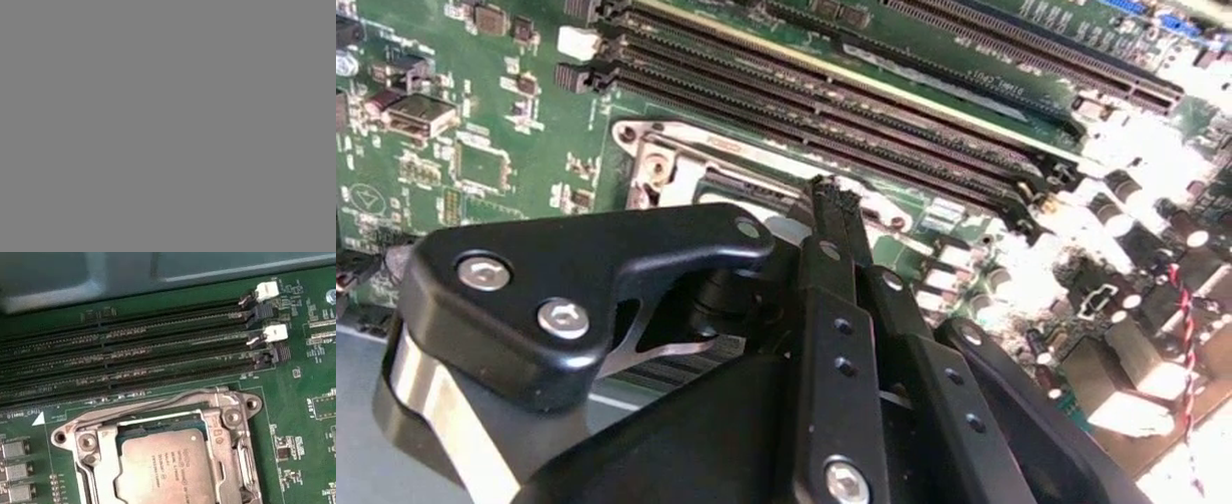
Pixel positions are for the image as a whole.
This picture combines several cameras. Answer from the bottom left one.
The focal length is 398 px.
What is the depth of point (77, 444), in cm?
18.5
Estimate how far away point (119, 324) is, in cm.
19.5
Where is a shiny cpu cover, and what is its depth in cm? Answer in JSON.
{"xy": [166, 480], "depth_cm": 18.3}
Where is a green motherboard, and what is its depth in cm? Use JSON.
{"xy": [335, 502], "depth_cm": 19.2}
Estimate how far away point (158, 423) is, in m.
0.19
